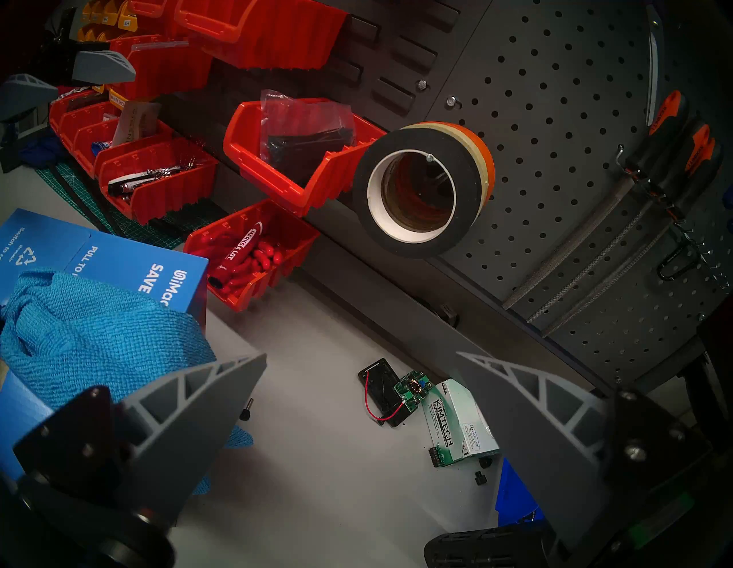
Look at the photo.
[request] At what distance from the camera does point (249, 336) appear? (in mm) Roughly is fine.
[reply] approximately 433 millimeters
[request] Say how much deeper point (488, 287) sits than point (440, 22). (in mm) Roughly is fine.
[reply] approximately 124 millimeters
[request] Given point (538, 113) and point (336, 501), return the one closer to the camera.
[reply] point (538, 113)
